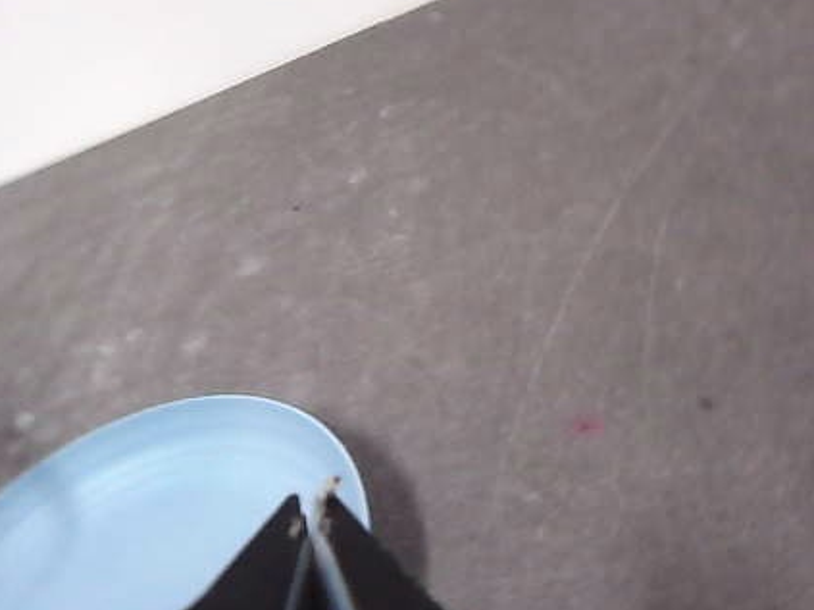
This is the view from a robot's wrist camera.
Query: Tell me how to nudge the arm so it's aiming right at the blue plate located at (x=106, y=555).
Result: Left: 7.9 cm and down: 12.4 cm
Query: How far forward is the blue plate located at (x=106, y=555), measured from the fingertips along where the gripper points?
Result: 17.0 cm
